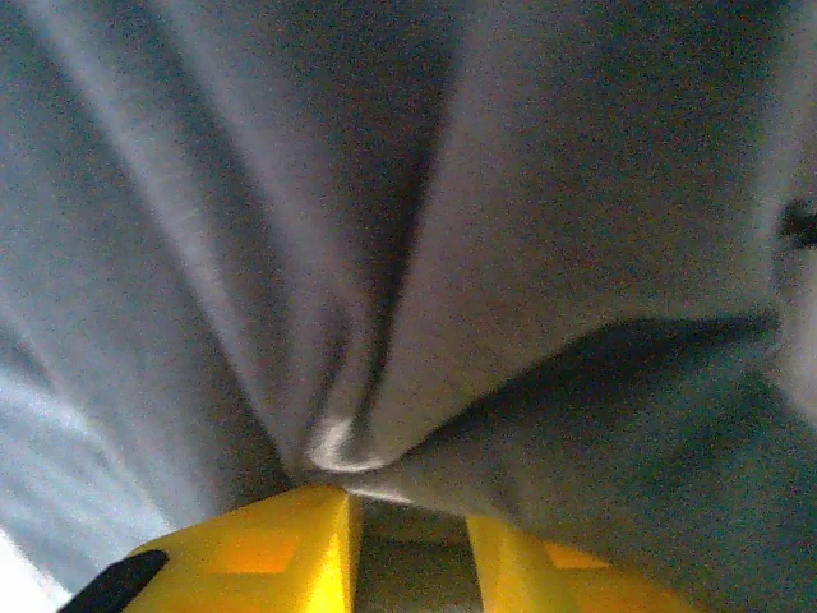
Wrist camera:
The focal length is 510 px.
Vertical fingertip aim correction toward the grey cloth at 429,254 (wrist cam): up
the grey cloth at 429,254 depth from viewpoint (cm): 7.6
